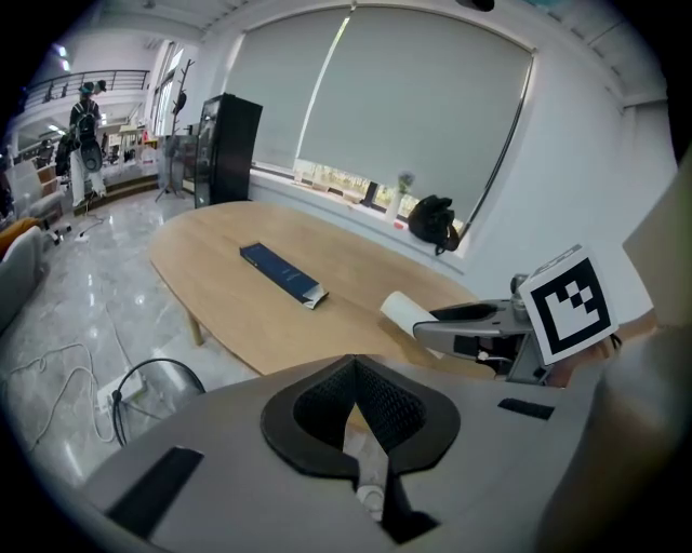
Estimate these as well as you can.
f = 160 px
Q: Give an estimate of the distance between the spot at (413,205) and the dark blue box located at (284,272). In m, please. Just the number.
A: 1.388
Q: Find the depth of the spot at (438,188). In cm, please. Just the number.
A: 112.9
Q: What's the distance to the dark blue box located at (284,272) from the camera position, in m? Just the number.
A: 0.251
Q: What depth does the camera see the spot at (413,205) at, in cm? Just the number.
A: 131.3
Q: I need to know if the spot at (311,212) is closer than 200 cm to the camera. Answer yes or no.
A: yes
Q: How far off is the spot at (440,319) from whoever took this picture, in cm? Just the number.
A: 20.1
